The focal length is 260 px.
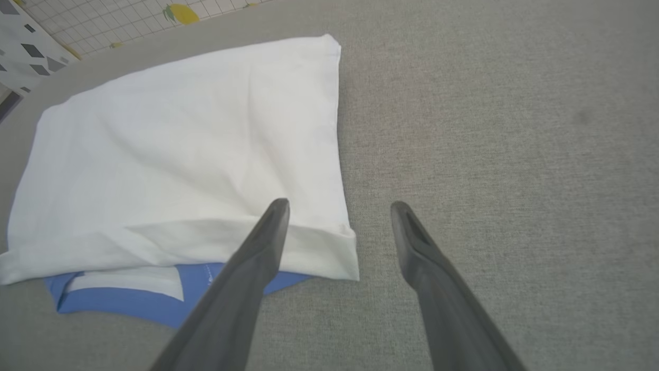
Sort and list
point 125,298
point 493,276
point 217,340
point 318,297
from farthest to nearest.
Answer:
point 125,298
point 318,297
point 493,276
point 217,340

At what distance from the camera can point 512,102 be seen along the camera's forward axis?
0.609 feet

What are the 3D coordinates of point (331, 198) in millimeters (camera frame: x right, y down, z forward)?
(1, 9, 167)

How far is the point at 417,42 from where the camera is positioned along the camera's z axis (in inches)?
9.43

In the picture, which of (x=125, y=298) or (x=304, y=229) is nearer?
(x=304, y=229)

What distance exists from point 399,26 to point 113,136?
0.292m

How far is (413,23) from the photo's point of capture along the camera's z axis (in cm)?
25.7

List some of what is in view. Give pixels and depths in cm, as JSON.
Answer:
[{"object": "garment", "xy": [188, 152], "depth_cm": 20.4}]

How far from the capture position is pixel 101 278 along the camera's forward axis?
20.1cm

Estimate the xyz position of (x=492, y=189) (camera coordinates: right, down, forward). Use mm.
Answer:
(102, 3, 161)

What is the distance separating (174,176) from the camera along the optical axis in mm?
208

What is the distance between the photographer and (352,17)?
0.289 m

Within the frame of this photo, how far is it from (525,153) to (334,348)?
6.73 inches

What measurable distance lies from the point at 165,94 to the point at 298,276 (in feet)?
0.633

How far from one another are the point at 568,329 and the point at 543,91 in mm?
158

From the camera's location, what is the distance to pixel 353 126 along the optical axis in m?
0.206

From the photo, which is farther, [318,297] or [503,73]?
[503,73]

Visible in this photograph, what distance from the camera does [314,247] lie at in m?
0.156
